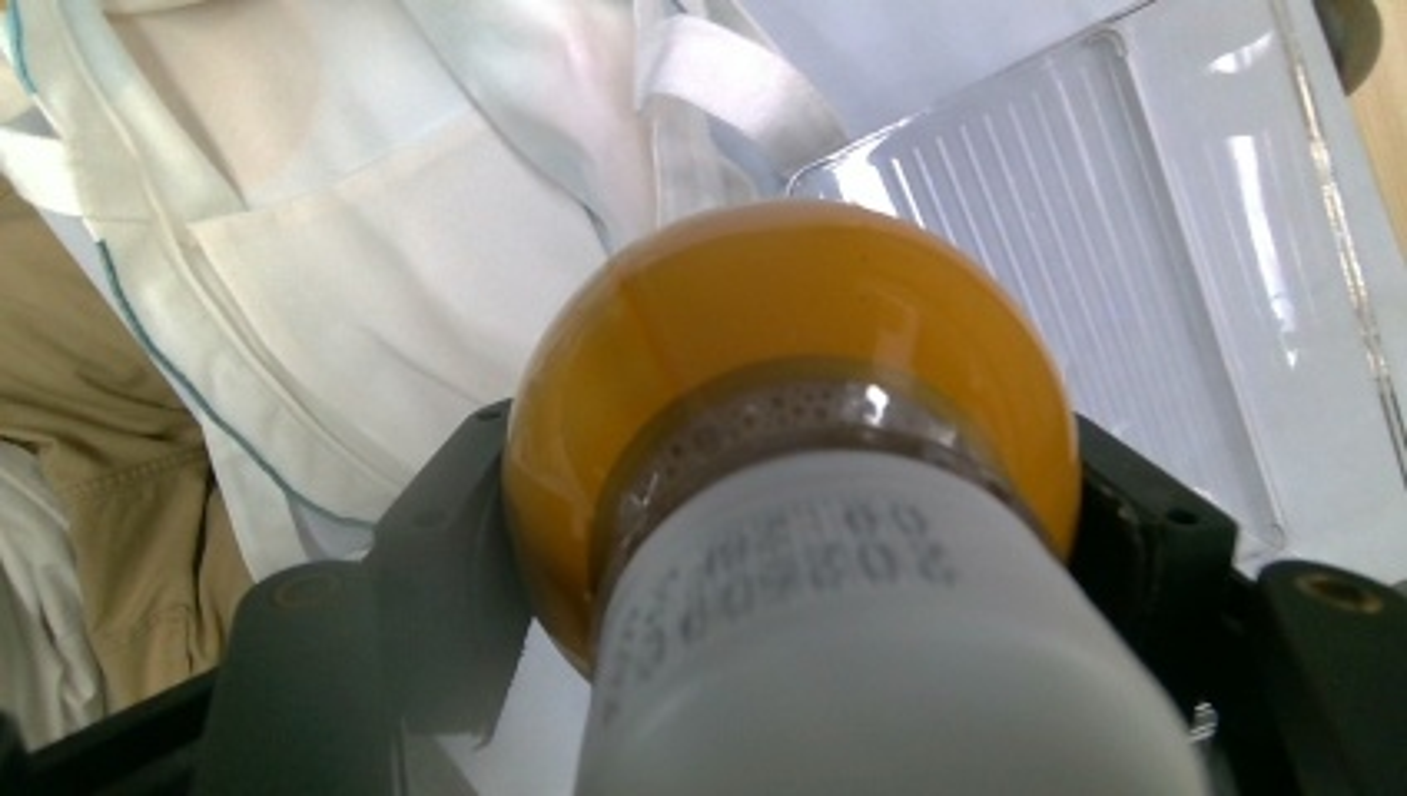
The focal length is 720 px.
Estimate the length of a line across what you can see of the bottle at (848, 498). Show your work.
True span ~ 6.4 cm
Opposite edges: (509, 501), (1076, 496)
Span in pixels = sqrt((1076 - 509)**2 + (501 - 496)**2) = 567 px
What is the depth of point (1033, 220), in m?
0.30
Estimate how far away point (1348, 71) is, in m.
0.31
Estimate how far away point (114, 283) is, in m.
0.23
